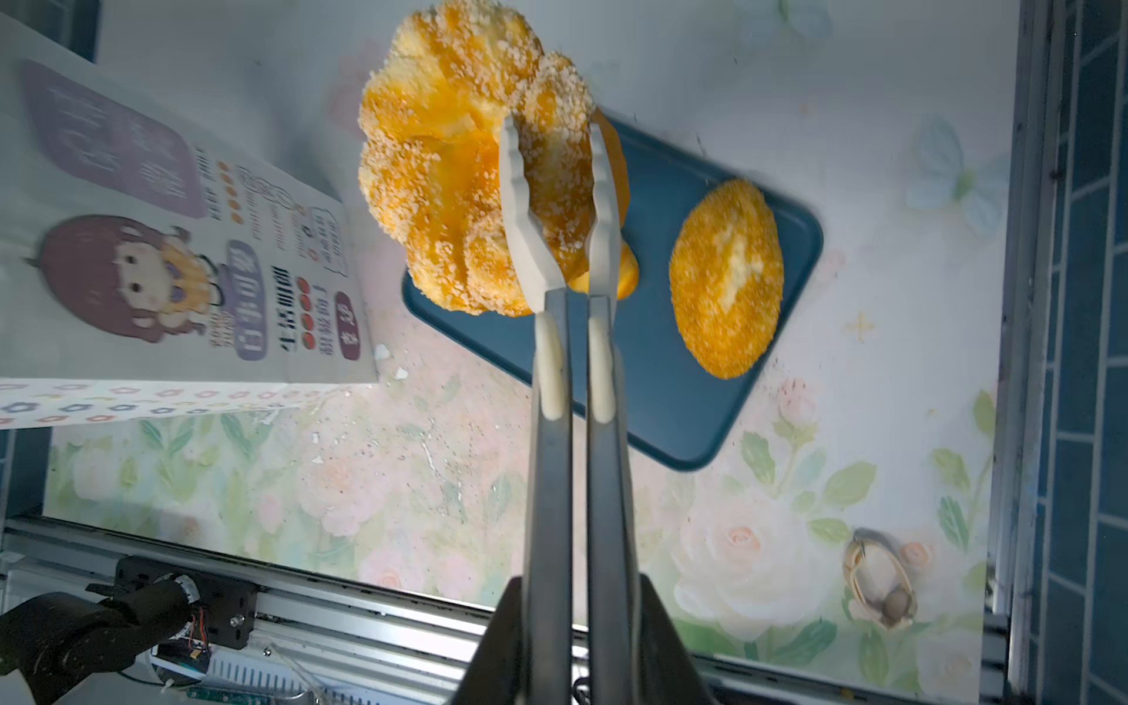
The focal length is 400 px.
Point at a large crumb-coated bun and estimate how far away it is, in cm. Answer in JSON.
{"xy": [726, 262], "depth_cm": 34.2}
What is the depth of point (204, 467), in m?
0.497
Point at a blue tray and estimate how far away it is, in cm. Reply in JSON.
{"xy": [683, 407], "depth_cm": 40.2}
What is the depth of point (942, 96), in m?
0.377
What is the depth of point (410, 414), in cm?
45.5
